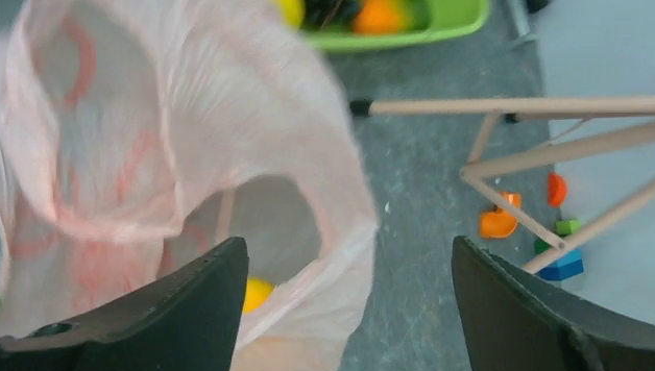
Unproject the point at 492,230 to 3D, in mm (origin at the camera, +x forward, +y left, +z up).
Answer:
(570, -215, -59)

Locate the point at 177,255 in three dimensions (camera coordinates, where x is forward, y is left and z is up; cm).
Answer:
(35.9, 11.7, -5.5)

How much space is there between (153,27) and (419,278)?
38.1 centimetres

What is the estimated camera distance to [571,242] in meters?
0.42

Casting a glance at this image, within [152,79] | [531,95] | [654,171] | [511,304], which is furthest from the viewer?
[531,95]

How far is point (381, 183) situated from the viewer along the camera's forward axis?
0.50 meters

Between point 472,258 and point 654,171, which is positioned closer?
point 472,258

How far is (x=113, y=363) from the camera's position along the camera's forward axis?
0.224ft

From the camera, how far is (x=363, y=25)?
1.539 ft

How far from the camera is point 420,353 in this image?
1.618 feet

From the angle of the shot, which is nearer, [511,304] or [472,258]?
[511,304]

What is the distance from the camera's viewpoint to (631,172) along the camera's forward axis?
0.60 m

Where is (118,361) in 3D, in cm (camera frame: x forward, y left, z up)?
(7.0, 3.2, -2.7)

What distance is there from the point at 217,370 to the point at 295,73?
0.612 ft

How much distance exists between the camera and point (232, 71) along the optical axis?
265mm

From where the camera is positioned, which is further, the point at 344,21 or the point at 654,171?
the point at 654,171

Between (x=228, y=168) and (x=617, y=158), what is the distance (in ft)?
1.91

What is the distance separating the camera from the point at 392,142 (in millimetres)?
522

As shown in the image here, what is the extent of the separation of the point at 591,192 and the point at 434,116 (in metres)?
0.29

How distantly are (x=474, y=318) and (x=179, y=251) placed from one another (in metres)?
0.29

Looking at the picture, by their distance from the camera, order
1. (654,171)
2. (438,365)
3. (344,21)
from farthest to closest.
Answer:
(654,171)
(438,365)
(344,21)

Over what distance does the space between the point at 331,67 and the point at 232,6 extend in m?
0.24

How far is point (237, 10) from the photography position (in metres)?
0.26
